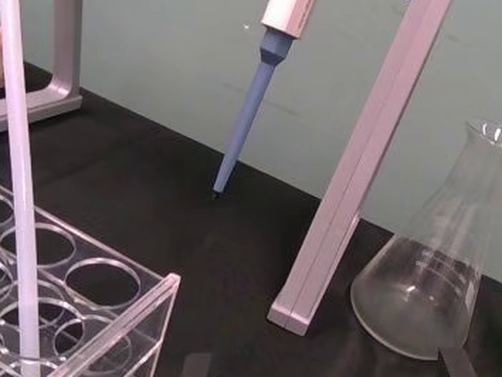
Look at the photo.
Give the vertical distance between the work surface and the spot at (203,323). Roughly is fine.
Relative to the work surface, the height of the spot at (203,323) is 0cm.
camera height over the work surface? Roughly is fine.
The lens's height over the work surface is 23cm.
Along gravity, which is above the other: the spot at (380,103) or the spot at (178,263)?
Of the spot at (380,103) and the spot at (178,263), the spot at (380,103) is higher.
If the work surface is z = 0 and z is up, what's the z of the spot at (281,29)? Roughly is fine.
Measured up from the work surface, the spot at (281,29) is at 17cm.
